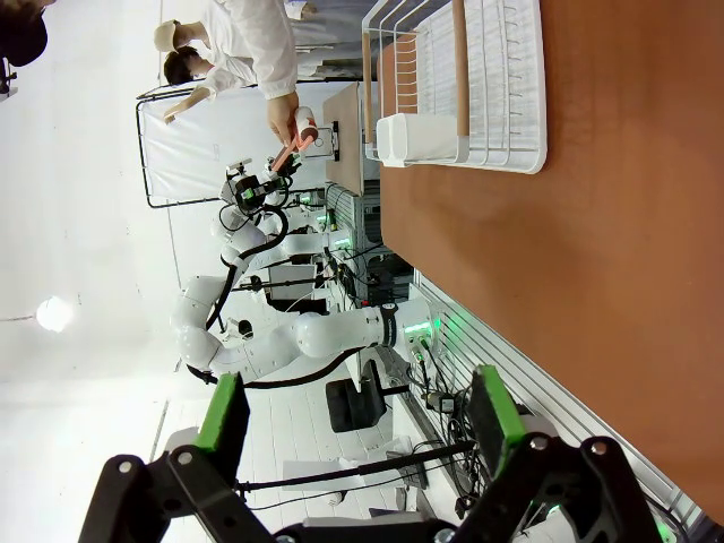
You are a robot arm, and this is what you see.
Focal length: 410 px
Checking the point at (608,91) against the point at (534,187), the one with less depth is the point at (608,91).
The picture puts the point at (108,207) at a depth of 3.40 meters.
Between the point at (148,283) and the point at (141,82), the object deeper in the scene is the point at (148,283).
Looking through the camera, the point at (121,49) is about 2.91 meters away.
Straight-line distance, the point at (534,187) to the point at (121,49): 3.98 meters.
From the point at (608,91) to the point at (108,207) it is 4.12 meters.
